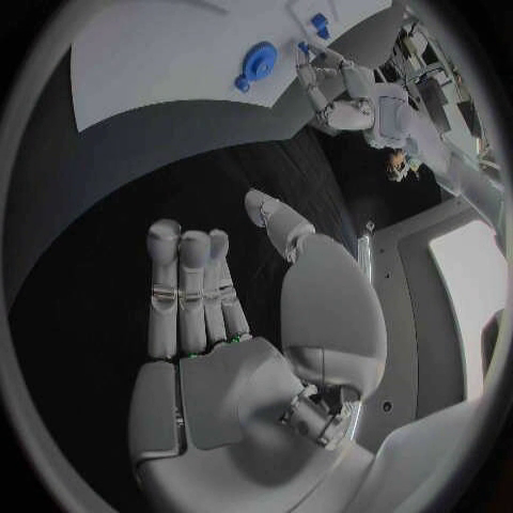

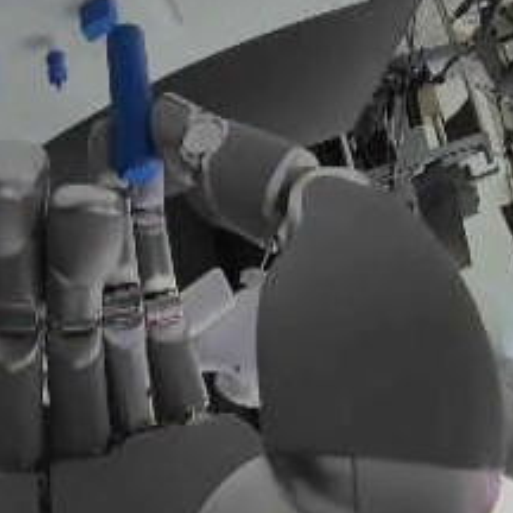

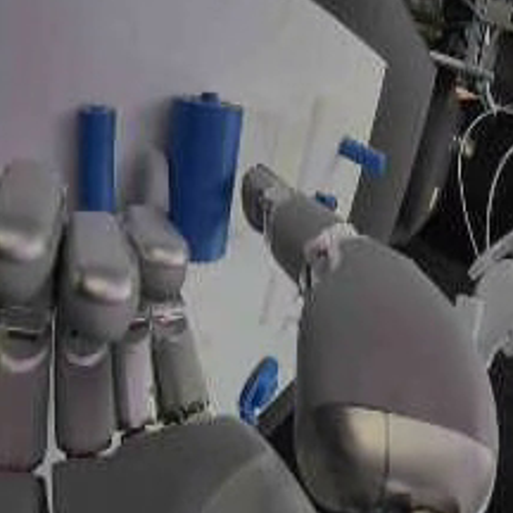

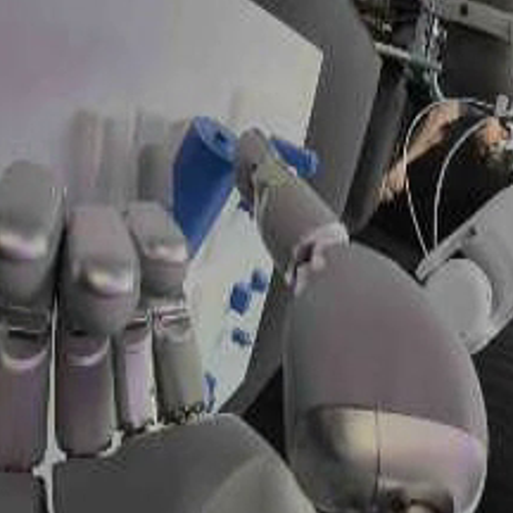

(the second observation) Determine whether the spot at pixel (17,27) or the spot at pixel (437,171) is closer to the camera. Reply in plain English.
It's the spot at pixel (17,27).

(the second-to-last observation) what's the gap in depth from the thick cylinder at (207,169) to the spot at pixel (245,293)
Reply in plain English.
Around 11.9 centimeters, I think.

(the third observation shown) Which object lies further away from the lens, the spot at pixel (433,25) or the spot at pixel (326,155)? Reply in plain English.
the spot at pixel (433,25)

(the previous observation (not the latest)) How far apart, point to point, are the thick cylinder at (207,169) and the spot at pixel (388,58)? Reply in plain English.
The distance is about 31.4 centimeters.

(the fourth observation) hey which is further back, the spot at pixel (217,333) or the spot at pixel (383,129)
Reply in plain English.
The spot at pixel (383,129) is the farther one.

